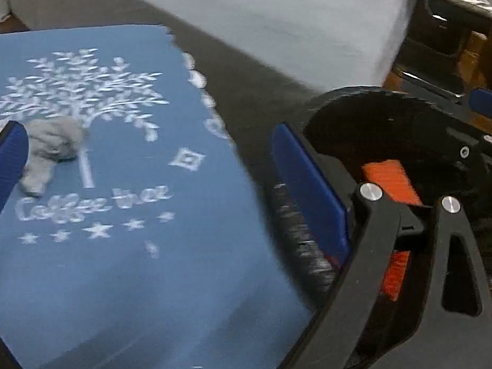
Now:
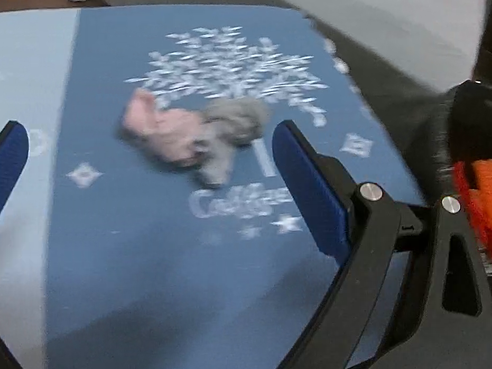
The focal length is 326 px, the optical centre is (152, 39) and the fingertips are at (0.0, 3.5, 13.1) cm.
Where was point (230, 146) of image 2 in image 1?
[46, 160]
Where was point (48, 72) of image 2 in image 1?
out of view
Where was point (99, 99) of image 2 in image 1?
out of view
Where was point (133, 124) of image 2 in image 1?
out of view
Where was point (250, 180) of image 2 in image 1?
[69, 190]
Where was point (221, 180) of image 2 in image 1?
[36, 189]
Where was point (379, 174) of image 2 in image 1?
[209, 187]
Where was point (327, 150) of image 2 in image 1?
[155, 164]
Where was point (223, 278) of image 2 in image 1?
[35, 272]
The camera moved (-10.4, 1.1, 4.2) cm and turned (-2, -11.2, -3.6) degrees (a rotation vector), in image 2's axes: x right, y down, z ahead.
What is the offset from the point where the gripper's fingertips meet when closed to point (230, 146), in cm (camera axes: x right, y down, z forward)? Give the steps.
Same point in image 1: (46, 160)
Lens distortion: too large to triangulate
Estimated depth ≈ 23.3 cm
Right of the camera ≈ 5.9 cm
Down from the camera ≈ 8.1 cm
Offset = (right, down, depth) - fingertips = (5.9, 8.1, 23.3) - (0.0, 3.5, 13.1) = (5.9, 4.6, 10.2) cm
Between the fingers? no
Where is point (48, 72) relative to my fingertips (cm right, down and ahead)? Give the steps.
Same point in image 1: out of view, so can't triangulate
Estimated depth ≈ 33.7 cm
Right of the camera ≈ -11.1 cm
Down from the camera ≈ 3.6 cm
Offset = (right, down, depth) - fingertips = (-11.1, 3.6, 33.7) - (0.0, 3.5, 13.1) = (-11.1, 0.1, 20.6) cm
Between the fingers? no
